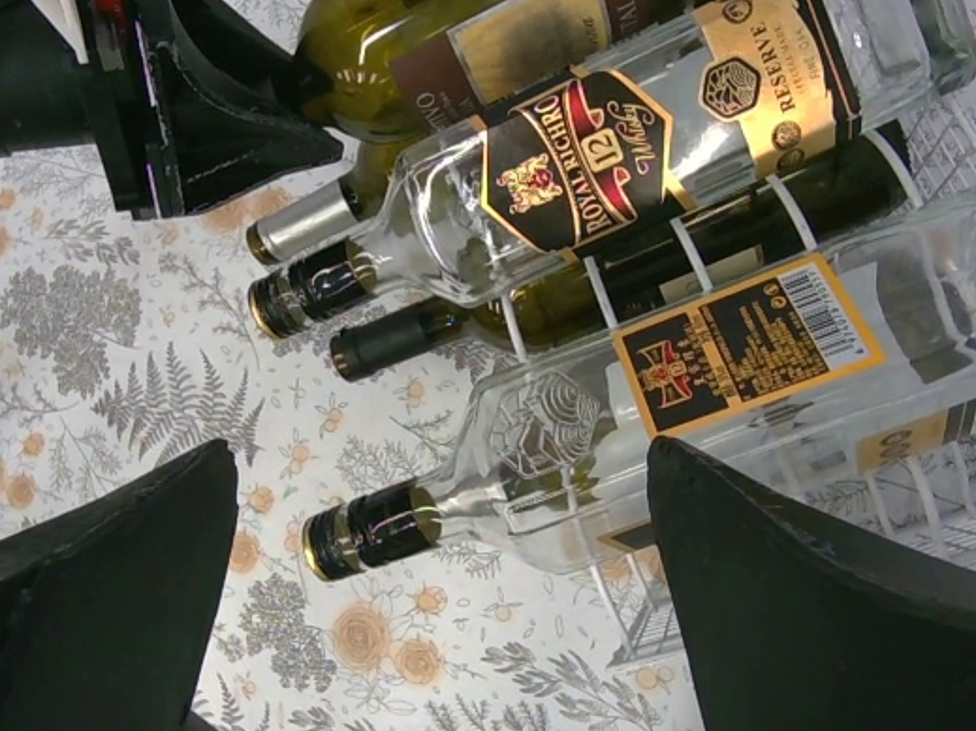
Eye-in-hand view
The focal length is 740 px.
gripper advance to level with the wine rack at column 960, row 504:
4.1 inches
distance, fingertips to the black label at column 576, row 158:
6.0 inches
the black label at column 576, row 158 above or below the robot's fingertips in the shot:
above
